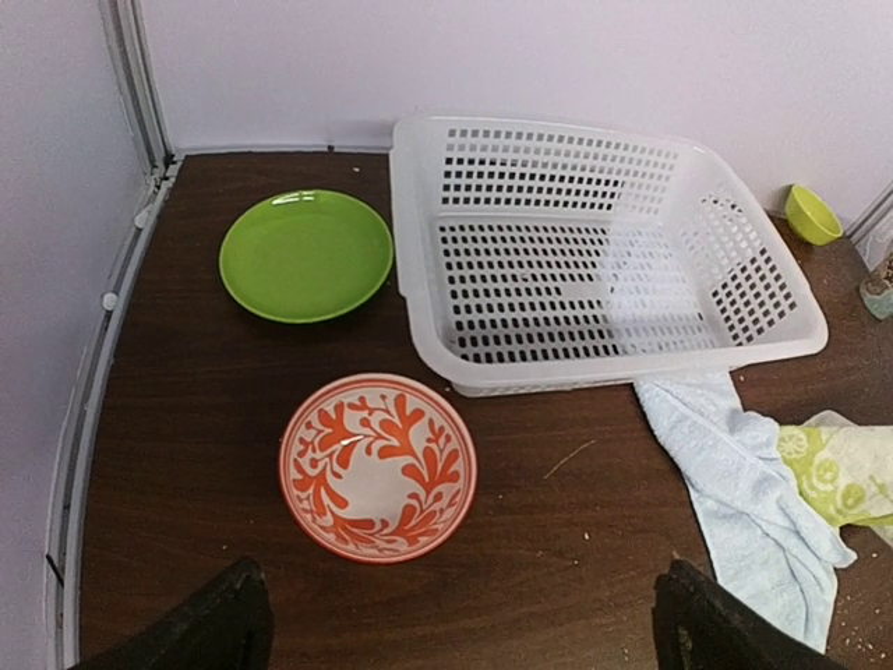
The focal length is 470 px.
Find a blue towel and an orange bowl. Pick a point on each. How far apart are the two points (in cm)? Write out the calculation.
Blue towel: pixel (740, 489), depth ≈ 33.3 cm
Orange bowl: pixel (377, 468), depth ≈ 30.3 cm
Difference in the image plane ≈ 29.2 cm
Depth difference = 33.3 - 30.3 = 3.0 cm
Straight-line distance = sqrt(difference in the image plane^2 + depth difference^2) = sqrt(29.2^2 + 3.0^2) = 29.4 cm
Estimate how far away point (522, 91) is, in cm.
47.1
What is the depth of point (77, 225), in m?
0.325
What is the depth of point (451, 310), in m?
0.389
